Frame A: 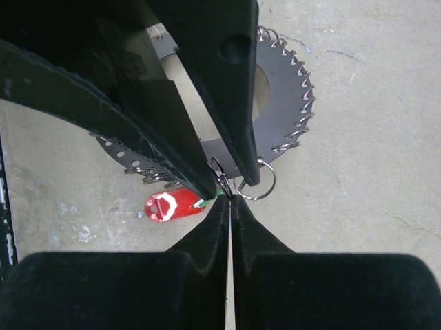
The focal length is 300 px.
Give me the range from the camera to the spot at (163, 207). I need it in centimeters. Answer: 23.0 cm
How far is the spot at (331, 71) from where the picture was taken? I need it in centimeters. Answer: 23.5 cm
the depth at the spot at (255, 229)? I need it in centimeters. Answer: 9.7 cm
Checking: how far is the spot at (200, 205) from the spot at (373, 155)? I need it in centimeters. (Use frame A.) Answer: 14.6 cm
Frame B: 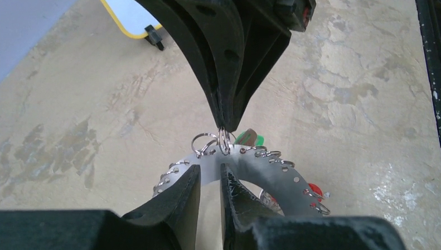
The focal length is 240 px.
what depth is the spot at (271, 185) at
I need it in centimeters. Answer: 16.7 cm
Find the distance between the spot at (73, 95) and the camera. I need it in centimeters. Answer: 39.7 cm
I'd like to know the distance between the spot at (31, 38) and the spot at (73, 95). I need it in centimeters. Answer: 28.8 cm
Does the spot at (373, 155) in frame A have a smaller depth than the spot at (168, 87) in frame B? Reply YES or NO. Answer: YES
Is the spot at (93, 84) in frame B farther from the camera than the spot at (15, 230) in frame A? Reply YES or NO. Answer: YES
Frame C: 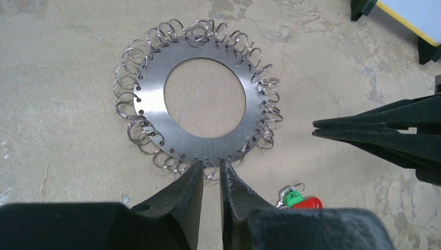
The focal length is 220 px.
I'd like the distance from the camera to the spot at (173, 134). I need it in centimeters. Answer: 20.8 cm
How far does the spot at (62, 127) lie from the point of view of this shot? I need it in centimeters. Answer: 18.1 cm
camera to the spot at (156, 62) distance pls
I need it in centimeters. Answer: 21.9 cm
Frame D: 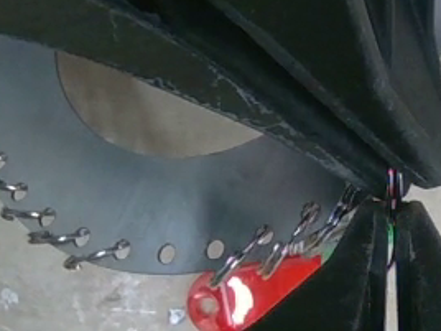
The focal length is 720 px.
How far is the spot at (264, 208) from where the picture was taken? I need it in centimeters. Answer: 15.6 cm
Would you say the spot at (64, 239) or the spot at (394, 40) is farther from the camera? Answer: the spot at (64, 239)
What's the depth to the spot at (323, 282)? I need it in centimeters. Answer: 9.8 cm
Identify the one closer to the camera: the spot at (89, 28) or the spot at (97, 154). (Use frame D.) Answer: the spot at (89, 28)
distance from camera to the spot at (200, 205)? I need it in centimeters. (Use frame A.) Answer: 23.0 cm
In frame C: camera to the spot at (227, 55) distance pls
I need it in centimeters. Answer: 24.6 cm
